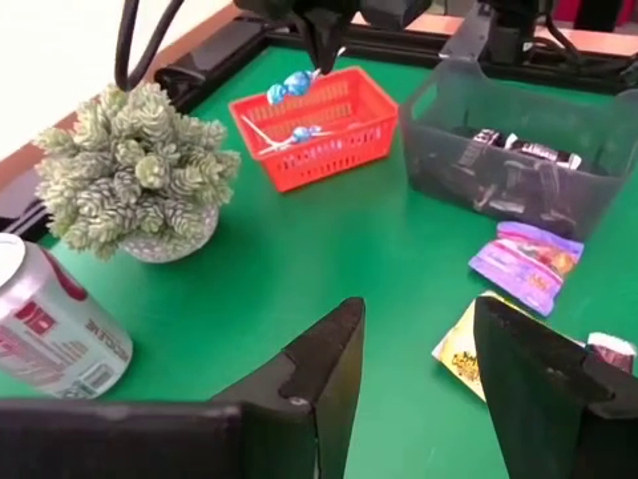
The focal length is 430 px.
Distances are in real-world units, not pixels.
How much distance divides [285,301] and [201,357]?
3.01 inches

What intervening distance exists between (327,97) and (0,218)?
0.367 meters

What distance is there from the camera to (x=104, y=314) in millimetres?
318

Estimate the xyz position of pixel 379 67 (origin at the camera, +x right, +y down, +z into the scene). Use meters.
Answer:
(0.086, -0.242, 0.599)

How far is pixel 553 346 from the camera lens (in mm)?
72

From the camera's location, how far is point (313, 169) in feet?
1.431

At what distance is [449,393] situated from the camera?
0.942 feet

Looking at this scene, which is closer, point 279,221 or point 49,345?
point 49,345

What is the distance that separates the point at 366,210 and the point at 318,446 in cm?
36.4

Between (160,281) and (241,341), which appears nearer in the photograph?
(241,341)

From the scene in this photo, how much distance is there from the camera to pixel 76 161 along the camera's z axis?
0.321 metres

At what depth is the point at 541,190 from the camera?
32.6 centimetres

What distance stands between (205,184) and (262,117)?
182 mm

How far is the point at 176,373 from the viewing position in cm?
33.3

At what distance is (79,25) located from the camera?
0.794 meters

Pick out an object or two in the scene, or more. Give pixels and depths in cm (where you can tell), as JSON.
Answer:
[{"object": "yellow packet", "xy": [468, 353]}, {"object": "purple packet", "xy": [529, 260], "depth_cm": 33.1}, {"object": "dark bar", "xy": [606, 353]}]

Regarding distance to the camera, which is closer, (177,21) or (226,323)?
(226,323)

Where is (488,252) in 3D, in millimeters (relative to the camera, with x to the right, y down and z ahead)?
(141, 10, 344)
